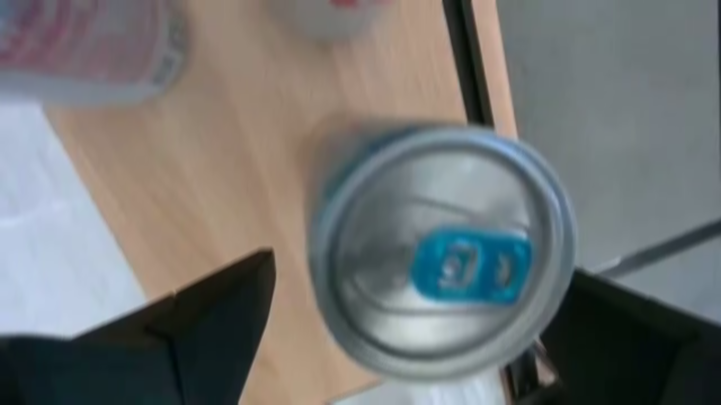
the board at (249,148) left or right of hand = Left.
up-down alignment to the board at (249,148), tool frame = Up by 8 mm.
